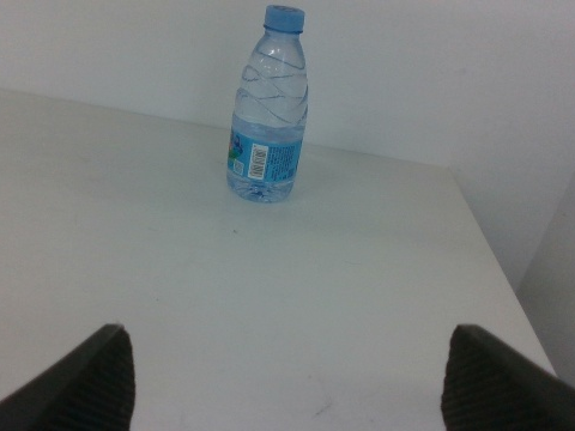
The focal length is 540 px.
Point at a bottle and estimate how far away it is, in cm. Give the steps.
Pixel: (271, 96)
Edge pixels: (237, 98), (306, 109)
Apparent size = sqrt((306 - 237)**2 + (109 - 98)**2) = 70 px
Physical size ~ 6.1 cm
Depth = focal length * physical size / apparent size = 540 * 6.1 / 70 = 47.1 cm
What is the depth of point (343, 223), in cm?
49.8
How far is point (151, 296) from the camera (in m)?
0.365
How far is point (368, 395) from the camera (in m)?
0.316
